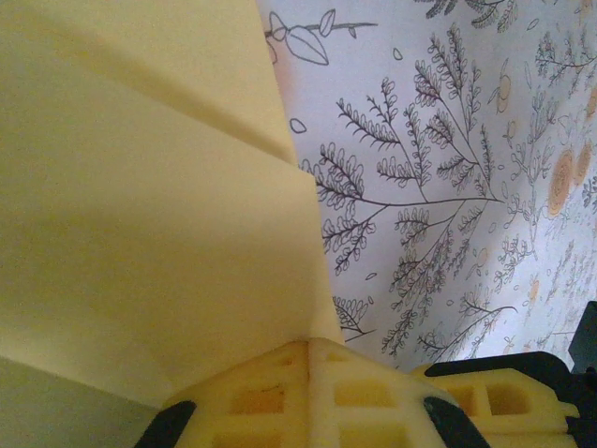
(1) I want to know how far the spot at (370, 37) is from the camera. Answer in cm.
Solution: About 8.6 cm from the camera.
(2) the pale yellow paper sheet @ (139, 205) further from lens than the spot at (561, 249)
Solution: no
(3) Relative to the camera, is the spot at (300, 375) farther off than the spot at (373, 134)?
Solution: no
